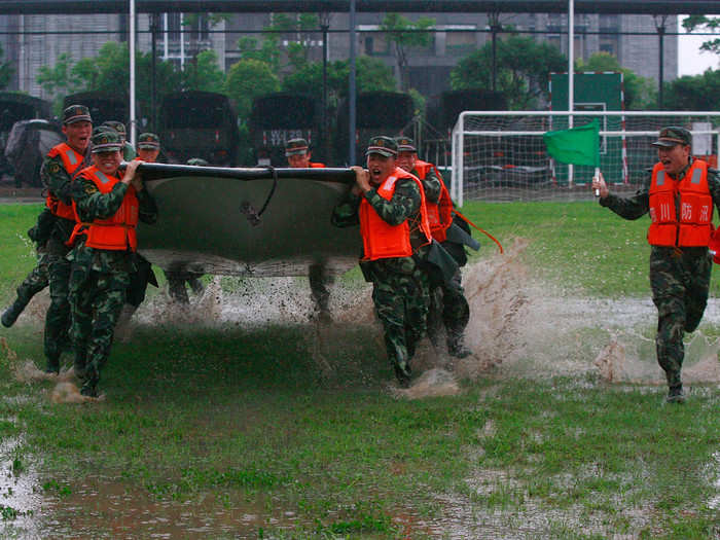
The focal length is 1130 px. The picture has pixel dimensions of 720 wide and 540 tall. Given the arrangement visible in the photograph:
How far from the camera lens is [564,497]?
4961mm

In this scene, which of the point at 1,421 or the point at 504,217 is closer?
the point at 1,421

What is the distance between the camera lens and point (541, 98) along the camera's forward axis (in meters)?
44.4

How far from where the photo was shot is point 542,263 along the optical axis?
14.5m

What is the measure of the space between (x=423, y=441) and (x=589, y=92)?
92.7 ft

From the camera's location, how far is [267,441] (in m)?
6.05

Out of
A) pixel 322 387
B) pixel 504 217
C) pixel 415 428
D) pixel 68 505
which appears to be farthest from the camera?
pixel 504 217

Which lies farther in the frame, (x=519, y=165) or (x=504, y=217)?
(x=519, y=165)

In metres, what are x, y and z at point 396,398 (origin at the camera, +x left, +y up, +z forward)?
(-0.23, -0.82, 7.24)

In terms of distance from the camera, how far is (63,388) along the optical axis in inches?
288

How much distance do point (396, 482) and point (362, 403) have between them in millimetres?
1894

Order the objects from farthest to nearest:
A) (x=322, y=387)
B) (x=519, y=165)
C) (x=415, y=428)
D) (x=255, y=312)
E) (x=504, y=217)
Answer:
(x=519, y=165), (x=504, y=217), (x=255, y=312), (x=322, y=387), (x=415, y=428)

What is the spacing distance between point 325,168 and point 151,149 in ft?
10.1

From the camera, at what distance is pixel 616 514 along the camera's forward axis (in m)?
4.70

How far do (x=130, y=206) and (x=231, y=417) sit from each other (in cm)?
161

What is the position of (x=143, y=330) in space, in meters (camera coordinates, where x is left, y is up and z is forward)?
(1.92, -0.54, 10.05)

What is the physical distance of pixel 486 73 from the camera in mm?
42781

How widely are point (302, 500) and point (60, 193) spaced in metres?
3.63

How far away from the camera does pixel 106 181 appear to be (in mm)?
7199

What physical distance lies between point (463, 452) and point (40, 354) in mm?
4466

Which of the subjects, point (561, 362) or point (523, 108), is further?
point (523, 108)

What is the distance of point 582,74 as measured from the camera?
32531 millimetres

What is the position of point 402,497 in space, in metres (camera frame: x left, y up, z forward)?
(-0.19, -1.00, 5.00)
